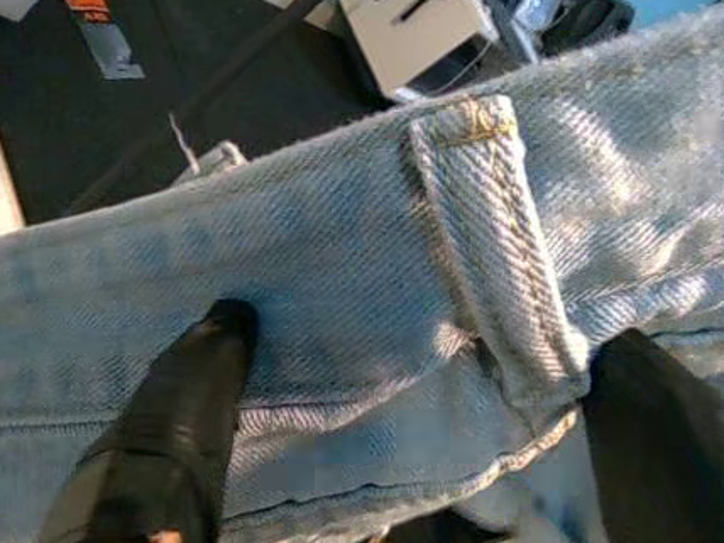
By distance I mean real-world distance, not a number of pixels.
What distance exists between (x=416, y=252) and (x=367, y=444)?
0.114 feet

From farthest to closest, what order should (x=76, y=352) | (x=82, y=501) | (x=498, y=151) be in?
(x=76, y=352) > (x=498, y=151) > (x=82, y=501)

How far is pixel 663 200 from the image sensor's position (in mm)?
98

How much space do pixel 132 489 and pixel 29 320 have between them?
82 millimetres

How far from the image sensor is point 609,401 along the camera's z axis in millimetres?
92

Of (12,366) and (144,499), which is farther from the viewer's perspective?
(12,366)

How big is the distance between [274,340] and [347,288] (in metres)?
0.015

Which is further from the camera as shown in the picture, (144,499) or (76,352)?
(76,352)

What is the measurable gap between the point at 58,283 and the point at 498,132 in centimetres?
9.9

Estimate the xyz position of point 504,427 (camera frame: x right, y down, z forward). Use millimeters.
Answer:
(22, 24, 107)

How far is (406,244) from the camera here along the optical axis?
0.105 meters

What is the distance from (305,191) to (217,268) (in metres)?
0.023

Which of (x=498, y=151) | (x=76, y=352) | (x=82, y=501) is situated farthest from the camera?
(x=76, y=352)

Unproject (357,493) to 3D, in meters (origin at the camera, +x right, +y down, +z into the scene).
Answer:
(-0.001, 0.039, 0.119)

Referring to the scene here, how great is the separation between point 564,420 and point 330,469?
41 millimetres

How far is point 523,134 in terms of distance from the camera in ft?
0.307

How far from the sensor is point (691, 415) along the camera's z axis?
0.263 ft

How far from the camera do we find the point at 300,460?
0.397 ft

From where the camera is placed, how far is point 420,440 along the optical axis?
0.372 feet

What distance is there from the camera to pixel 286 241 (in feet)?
0.379

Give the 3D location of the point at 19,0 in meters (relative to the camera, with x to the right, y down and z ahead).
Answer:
(-0.467, -0.369, 0.916)

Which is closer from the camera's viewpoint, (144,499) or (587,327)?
(144,499)

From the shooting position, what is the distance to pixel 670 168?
0.095m
